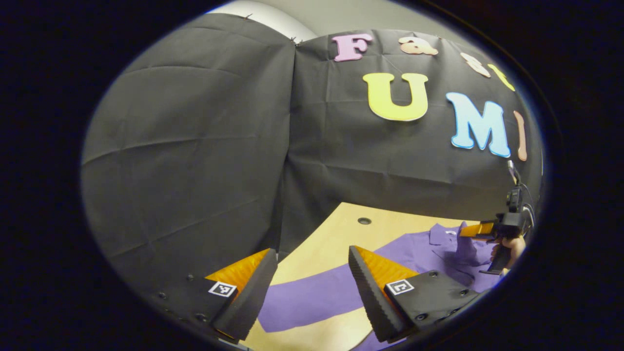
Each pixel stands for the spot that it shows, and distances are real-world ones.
The distance of the spot at column 297, row 271 from the spot at column 311, row 225 is about 77 cm.
Judging by eye, the spot at column 311, row 225 is 110 cm from the camera.
The camera is separated from the spot at column 238, row 204 by 77 cm.
Checking the spot at column 297, row 271 against the spot at column 333, row 181, the farther from the camera turns out to be the spot at column 333, row 181.
Checking the spot at column 430, row 256 against the spot at column 236, row 76, the farther from the camera turns out to be the spot at column 236, row 76.
The spot at column 387, row 282 lies at roughly 7 cm from the camera.
Measured point to point, the spot at column 333, row 181 and the spot at column 238, row 204 are 56 cm apart.
The 3D distance between the spot at column 236, row 76 and the spot at column 430, row 256 comes to 124 cm.
